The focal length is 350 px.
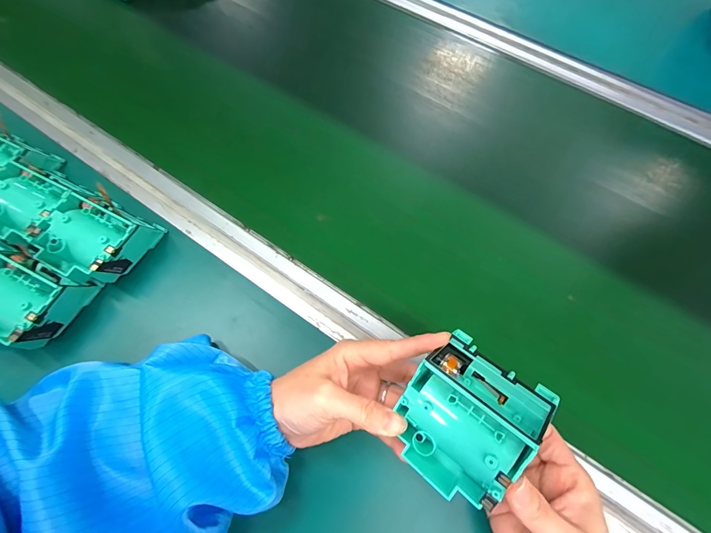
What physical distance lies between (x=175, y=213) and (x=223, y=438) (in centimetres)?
23.2

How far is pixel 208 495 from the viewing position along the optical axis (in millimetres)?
203

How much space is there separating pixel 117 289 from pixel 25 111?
27.4 centimetres

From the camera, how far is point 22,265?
0.31m

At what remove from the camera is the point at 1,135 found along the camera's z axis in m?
0.36

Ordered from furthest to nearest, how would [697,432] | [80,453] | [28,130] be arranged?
[697,432] > [28,130] > [80,453]

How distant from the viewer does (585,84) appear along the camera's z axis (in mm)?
469

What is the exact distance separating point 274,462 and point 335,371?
3.23 inches

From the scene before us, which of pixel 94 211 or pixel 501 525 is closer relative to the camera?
pixel 501 525

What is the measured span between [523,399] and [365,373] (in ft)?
0.35

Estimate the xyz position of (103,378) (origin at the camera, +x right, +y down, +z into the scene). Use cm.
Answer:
(-17.2, 7.6, 24.0)

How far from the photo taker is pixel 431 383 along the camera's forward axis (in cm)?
22.1

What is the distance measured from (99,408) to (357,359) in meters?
0.17

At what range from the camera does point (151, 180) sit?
0.38m

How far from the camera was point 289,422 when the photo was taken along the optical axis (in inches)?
8.91

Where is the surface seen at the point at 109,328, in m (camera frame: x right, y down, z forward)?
(-0.232, 0.059, 0.333)

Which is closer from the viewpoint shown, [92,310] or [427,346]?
[427,346]

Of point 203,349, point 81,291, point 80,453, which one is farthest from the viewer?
point 81,291

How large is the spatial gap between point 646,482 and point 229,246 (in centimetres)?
76.1

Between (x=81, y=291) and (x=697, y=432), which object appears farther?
(x=697, y=432)

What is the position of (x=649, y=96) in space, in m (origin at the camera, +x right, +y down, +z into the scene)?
(0.372, -0.215, 0.446)

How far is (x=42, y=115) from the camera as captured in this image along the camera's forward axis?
0.42 meters

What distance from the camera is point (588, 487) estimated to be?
0.21 meters
